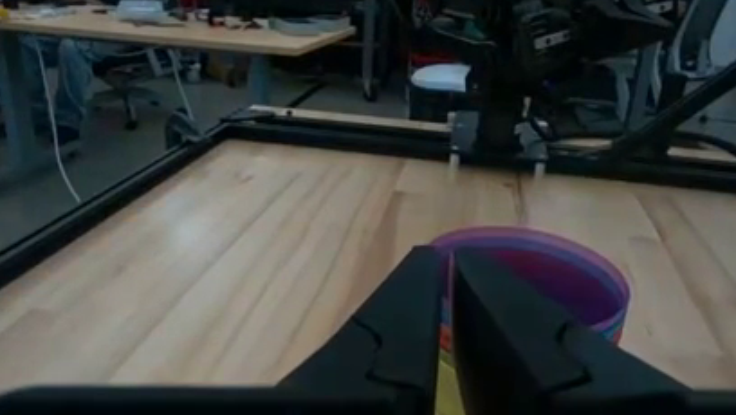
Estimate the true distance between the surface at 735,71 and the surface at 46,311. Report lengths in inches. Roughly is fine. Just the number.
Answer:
29
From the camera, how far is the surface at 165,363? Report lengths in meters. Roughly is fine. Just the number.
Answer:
0.37
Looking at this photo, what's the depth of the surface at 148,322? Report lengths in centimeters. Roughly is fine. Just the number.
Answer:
41
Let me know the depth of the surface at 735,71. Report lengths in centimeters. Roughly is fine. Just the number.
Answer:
66
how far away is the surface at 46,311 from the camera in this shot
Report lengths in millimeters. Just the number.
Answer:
426
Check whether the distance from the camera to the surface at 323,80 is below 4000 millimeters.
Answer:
No.
